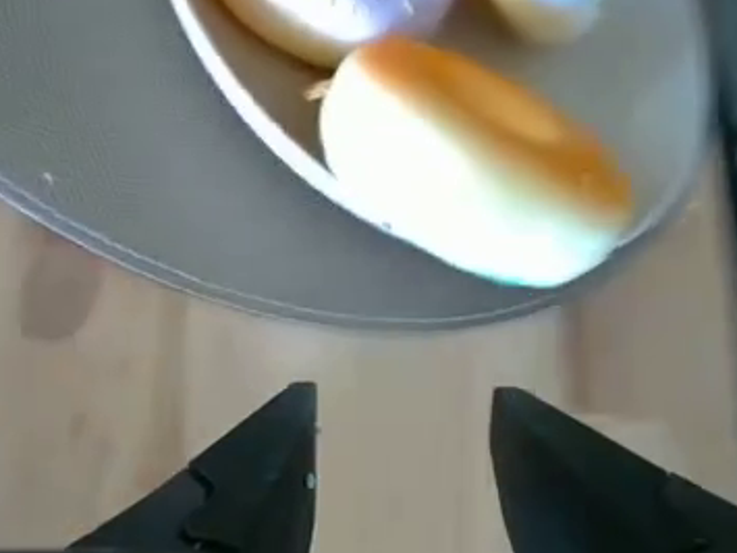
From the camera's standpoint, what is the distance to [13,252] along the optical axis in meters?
0.162

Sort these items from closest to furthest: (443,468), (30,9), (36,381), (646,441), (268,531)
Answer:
(268,531) < (36,381) < (30,9) < (443,468) < (646,441)

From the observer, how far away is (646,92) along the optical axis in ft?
0.888

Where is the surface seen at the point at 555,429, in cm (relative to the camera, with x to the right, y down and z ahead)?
(2.5, 2.0, 8.9)

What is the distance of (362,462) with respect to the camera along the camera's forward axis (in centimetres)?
19.3

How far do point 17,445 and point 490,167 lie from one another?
0.133m

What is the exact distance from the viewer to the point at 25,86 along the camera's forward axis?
174 mm

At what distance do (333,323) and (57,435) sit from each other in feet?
0.266

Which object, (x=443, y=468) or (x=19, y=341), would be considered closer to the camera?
(x=19, y=341)

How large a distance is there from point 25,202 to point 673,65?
0.247 m

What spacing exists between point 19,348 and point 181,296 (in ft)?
0.137

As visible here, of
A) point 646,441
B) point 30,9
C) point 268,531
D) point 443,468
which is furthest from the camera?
point 646,441

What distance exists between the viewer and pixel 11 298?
6.27 inches

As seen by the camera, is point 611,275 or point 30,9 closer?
point 30,9

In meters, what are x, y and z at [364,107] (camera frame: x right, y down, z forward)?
(-0.001, -0.044, 0.178)

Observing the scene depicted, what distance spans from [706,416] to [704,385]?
0.013 metres

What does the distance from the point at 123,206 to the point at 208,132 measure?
0.114ft

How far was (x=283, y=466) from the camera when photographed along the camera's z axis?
0.244ft

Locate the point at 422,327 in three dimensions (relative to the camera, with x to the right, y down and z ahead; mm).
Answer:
(17, 16, 216)

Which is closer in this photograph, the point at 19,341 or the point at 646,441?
the point at 19,341

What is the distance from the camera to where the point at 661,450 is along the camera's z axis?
0.837ft

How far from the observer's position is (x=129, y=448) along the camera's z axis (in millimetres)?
163

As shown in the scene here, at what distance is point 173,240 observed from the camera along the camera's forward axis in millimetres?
183
